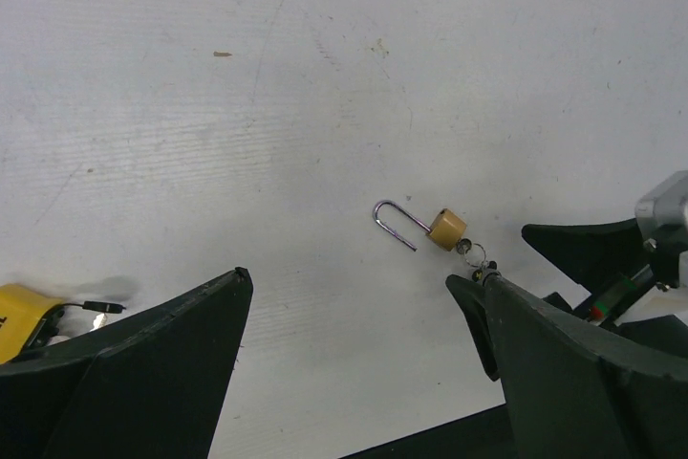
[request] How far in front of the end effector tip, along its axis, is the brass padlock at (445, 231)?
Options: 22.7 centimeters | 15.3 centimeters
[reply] 15.3 centimeters
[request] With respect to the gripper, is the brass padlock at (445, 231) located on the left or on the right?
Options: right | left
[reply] right
